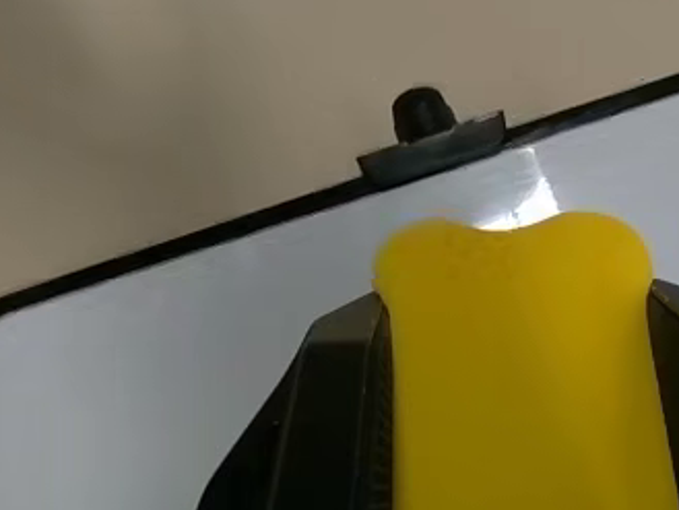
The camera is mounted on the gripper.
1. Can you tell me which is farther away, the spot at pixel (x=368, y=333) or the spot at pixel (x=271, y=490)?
The spot at pixel (x=368, y=333).
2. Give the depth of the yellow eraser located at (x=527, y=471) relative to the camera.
8 centimeters.
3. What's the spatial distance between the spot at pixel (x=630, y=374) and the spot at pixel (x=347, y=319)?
3 centimeters.
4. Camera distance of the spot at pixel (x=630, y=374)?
9 centimeters.
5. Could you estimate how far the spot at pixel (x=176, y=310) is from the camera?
16 centimeters.
